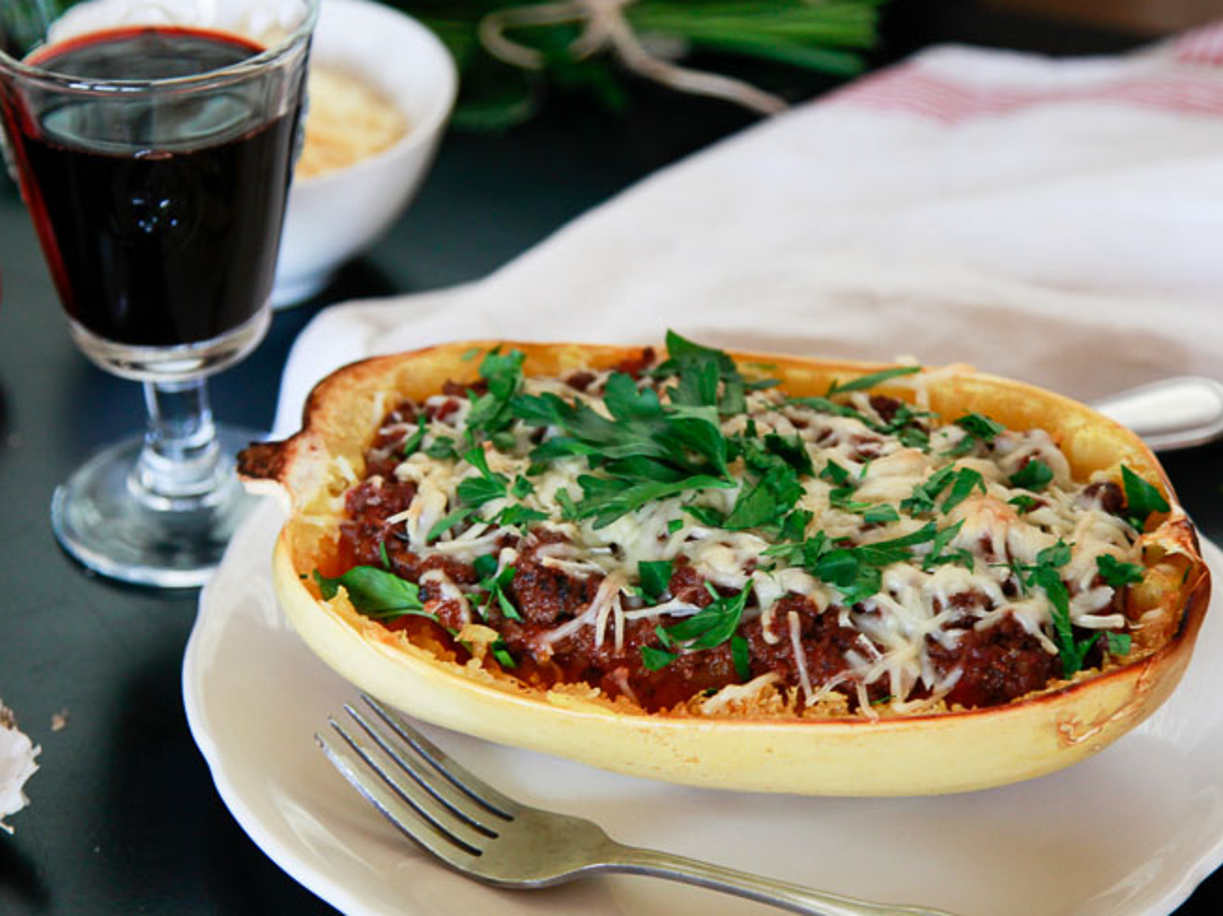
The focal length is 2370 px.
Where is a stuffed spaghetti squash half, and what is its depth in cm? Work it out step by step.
Pixel: (733, 559)
Edges: (240, 470), (1205, 604)
Size in pixels = √((1205 − 240)² + (604 − 470)²) = 974 px
Physical size ≈ 19.9 cm
Distance from the camera = focal length × physical size / size in pixels = 2370 × 19.9 / 974 = 48.4 cm
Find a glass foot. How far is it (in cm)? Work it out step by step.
Pixel: (148, 518)
Edges: (51, 524), (253, 507)
Size in pixels = √((253 − 51)² + (524 − 507)²) = 203 px
Physical size ≈ 4.9 cm
Distance from the camera = focal length × physical size / size in pixels = 2370 × 4.9 / 203 = 57.2 cm
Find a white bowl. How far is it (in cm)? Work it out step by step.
Pixel: (382, 174)
Edges: (311, 294), (404, 14)
Size in pixels = √((404 − 311)² + (294 − 14)²) = 295 px
Physical size ≈ 8.0 cm
Distance from the camera = focal length × physical size / size in pixels = 2370 × 8.0 / 295 = 64.3 cm
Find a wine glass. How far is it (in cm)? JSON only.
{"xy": [152, 202], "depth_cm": 52.4}
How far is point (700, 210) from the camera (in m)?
0.670
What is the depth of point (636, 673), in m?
0.478
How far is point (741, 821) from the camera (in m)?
0.483
